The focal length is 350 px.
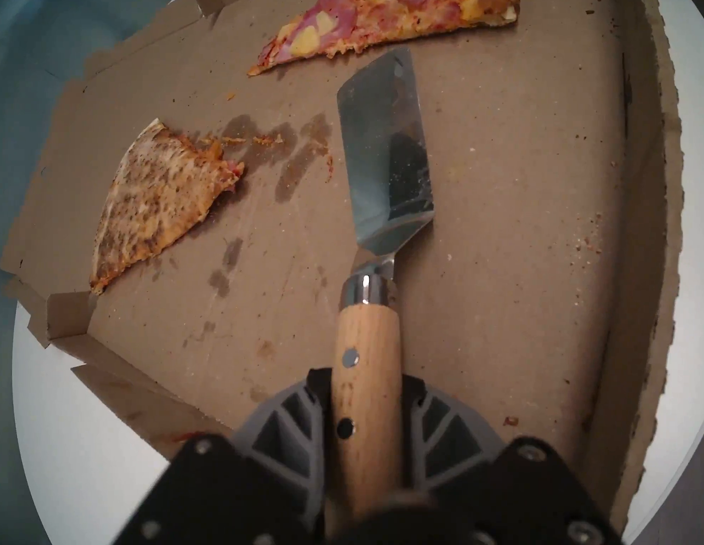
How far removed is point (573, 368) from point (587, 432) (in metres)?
0.024

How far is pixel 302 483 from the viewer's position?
0.070 meters

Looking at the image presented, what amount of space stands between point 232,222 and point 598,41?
24.1 cm

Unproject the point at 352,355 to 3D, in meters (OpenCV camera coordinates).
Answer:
(0.000, 0.026, 0.109)

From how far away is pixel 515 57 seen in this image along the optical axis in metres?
0.167

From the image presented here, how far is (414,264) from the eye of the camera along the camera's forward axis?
16.2cm

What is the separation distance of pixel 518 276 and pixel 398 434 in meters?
0.081

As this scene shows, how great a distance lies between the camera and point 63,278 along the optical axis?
391 millimetres

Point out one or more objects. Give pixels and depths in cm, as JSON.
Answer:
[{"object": "spatula", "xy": [384, 155], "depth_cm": 16.1}]

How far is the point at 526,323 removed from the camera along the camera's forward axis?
13.0 cm

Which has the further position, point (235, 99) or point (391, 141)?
point (235, 99)

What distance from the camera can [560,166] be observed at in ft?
0.460

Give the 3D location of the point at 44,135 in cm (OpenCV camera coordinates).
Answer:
(-67.6, -30.5, 65.2)

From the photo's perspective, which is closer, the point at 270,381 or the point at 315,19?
the point at 270,381

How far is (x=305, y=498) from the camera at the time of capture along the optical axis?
67 mm

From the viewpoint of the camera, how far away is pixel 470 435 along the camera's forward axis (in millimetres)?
82

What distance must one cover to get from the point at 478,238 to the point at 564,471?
0.342ft

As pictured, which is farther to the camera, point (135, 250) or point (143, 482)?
point (135, 250)
